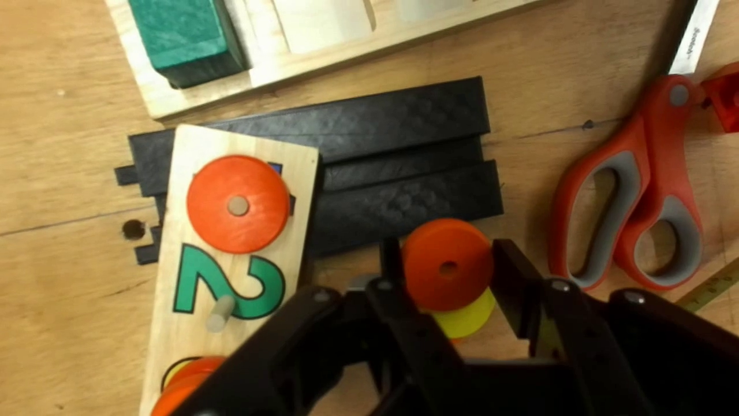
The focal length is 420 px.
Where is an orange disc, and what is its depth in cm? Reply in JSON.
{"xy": [447, 245], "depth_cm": 15.8}
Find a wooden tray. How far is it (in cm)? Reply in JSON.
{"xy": [329, 55], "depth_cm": 18.2}
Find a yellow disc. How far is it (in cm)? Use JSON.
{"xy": [465, 322], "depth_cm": 17.7}
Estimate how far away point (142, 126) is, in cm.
18.4
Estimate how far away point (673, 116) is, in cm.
20.6
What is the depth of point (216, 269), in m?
0.166
